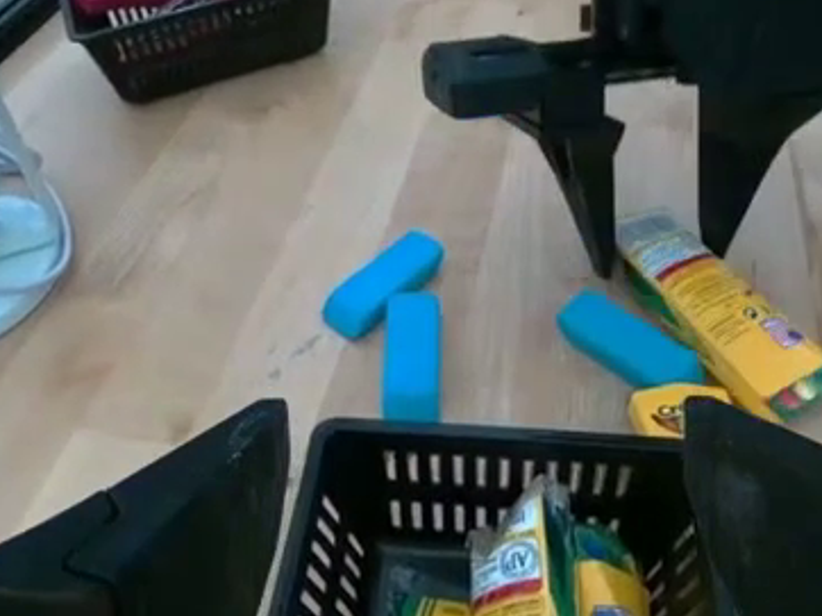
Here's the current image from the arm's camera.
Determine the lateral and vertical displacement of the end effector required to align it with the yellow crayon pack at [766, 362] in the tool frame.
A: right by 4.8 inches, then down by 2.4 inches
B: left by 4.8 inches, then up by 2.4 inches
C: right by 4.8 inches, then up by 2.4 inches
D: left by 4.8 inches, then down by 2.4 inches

A: right by 4.8 inches, then down by 2.4 inches

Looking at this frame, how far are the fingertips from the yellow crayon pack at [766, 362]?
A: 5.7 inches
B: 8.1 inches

B: 8.1 inches

